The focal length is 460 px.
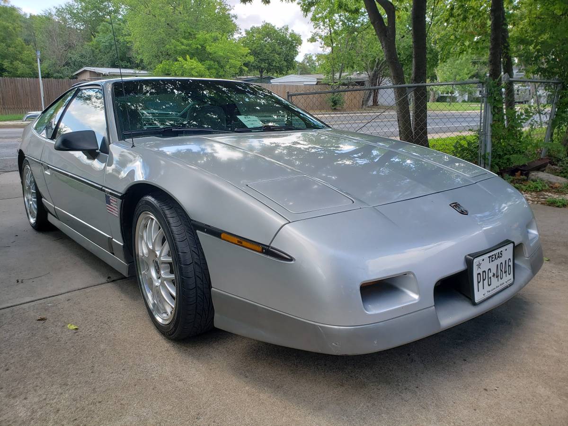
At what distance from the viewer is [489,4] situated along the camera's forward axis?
380 inches

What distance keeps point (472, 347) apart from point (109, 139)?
91.7 inches

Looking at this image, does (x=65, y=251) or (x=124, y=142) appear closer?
(x=124, y=142)

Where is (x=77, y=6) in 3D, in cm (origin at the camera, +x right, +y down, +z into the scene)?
(-2700, -2700, 6025)

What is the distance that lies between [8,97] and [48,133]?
2799cm

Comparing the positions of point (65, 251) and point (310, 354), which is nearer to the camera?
point (310, 354)

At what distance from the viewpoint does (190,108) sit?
3.06m

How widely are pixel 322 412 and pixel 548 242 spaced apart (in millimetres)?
2876

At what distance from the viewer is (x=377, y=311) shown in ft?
5.53

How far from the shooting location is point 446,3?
10812 mm

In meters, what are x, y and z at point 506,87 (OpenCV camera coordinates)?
(2.75, -1.55, 5.70)

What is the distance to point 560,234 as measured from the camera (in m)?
3.96

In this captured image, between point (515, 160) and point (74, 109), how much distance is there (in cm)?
490

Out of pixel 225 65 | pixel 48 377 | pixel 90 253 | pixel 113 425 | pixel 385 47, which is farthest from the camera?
pixel 225 65

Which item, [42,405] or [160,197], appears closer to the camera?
[42,405]

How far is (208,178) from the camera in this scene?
2.09 metres

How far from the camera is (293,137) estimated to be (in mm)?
2957

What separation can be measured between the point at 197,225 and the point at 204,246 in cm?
10

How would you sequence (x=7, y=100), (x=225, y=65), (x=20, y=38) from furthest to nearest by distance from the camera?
(x=20, y=38) > (x=225, y=65) > (x=7, y=100)

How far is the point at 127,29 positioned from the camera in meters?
36.5

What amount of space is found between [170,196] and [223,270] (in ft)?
1.74

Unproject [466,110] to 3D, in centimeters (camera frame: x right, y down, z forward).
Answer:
(232, -130, 584)

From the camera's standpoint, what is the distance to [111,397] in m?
1.92
